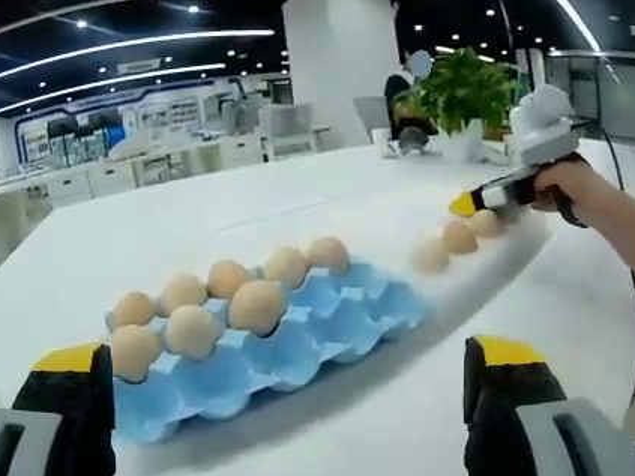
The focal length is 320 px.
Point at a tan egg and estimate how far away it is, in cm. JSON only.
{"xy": [257, 308], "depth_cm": 20.9}
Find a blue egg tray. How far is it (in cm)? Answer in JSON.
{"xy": [337, 316], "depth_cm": 21.8}
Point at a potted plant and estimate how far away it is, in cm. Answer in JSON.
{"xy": [464, 95], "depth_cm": 72.7}
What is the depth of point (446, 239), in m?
0.28
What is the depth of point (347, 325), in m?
0.21
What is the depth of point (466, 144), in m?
0.82
